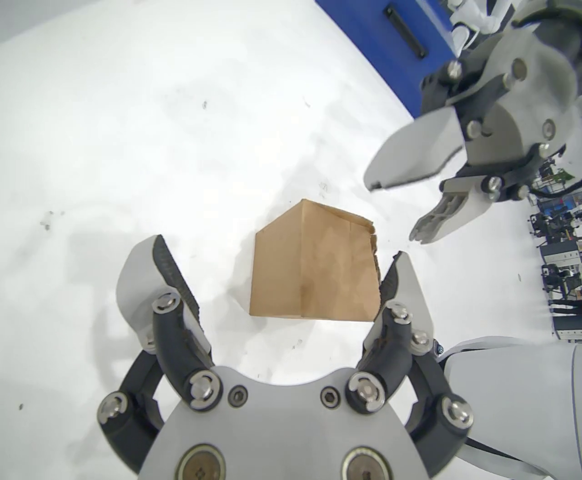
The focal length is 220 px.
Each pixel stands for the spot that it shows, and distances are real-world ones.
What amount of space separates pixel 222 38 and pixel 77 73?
179mm

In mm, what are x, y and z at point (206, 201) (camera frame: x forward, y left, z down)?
(200, 70, -41)

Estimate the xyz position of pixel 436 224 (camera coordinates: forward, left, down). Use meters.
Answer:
(0.122, -0.088, -0.012)

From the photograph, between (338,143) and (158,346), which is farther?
(338,143)

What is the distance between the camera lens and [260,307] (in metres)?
0.17

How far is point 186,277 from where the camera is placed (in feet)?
0.57

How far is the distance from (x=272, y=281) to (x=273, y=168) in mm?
144

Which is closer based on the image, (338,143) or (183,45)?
(183,45)

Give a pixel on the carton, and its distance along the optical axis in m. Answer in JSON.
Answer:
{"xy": [314, 269], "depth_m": 0.143}

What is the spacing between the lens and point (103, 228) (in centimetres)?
15.4

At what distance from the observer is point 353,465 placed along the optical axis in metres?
0.04

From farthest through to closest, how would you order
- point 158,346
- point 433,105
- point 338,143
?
point 338,143 > point 433,105 > point 158,346

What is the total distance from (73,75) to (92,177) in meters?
0.10

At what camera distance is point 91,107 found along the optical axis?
16.6cm

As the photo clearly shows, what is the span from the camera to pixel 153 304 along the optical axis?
2.82 inches

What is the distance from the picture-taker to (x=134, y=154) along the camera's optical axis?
0.18 metres

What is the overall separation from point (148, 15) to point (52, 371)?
0.34m

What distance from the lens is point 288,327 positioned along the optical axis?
0.21 meters
